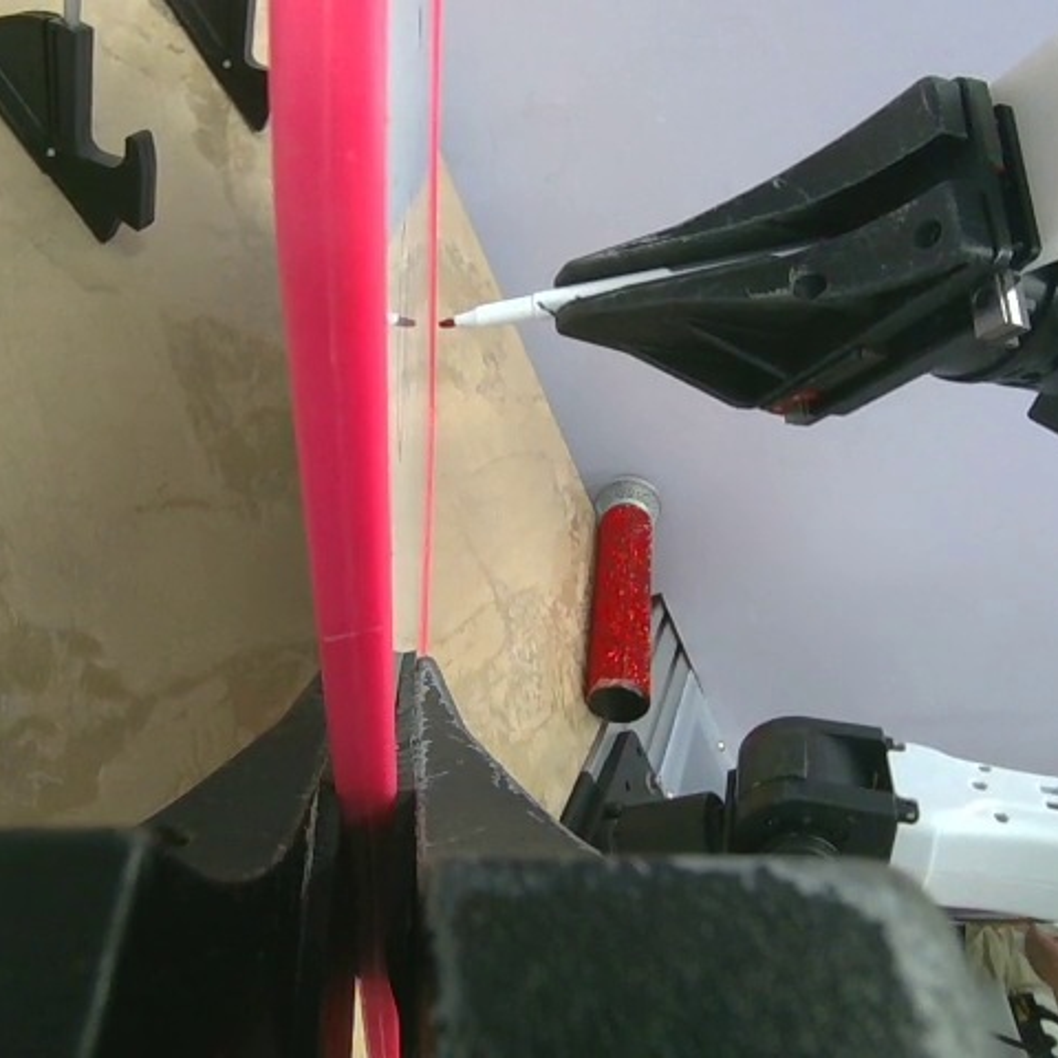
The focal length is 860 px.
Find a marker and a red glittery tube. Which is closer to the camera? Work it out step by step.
Marker: pixel (534, 307), depth ~ 29.1 cm
Red glittery tube: pixel (627, 505), depth ~ 66.4 cm
Comparison: 29.1 < 66.4
Closer to the camera: marker
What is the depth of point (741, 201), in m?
0.266
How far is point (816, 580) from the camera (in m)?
0.675
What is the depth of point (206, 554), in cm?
29.4
